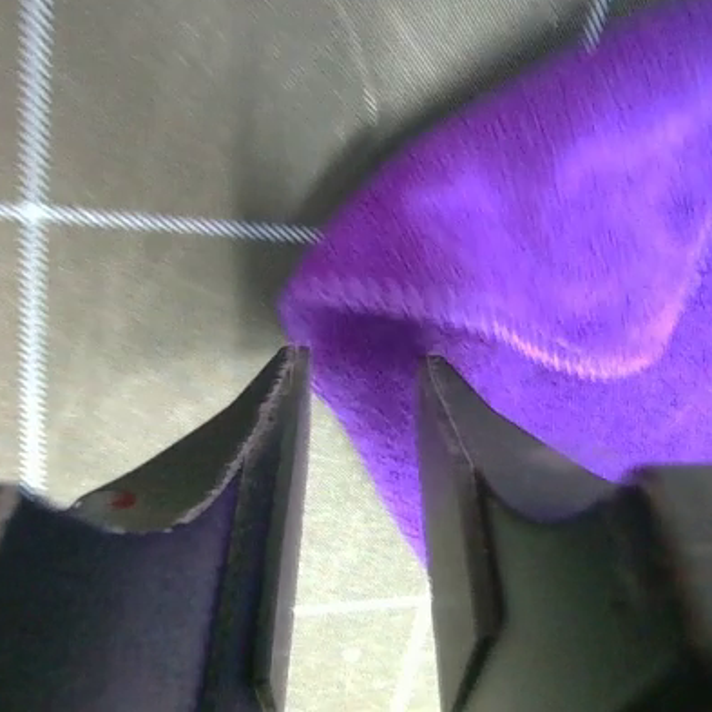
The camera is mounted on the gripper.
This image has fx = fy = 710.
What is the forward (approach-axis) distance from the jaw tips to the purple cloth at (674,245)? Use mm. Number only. 25
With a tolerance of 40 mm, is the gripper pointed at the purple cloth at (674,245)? No.
